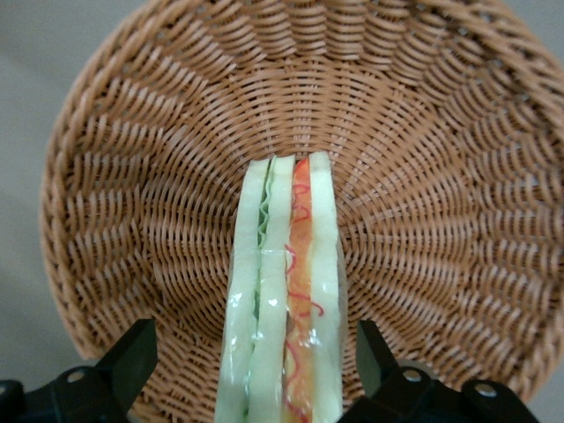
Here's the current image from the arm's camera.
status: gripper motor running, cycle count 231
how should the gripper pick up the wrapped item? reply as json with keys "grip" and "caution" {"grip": "close the fingers gently on its two long sides", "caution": "don't squeeze hard, it could get crushed or the clear wrap could tear"}
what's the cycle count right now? 231 cycles
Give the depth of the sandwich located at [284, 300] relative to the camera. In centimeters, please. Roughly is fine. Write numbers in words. Fifteen centimetres
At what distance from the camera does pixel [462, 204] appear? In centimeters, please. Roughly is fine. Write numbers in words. Twenty-one centimetres
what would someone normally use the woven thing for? it's normally used for holding or carrying things like food.
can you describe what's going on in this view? a round woven basket fills most of the view, sitting on a plain grey surface. something long with pale and orange layers in clear wrapping lies in it, and it looks like a wedge sandwich. two dark gripper fingers reach in from the bottom corners.
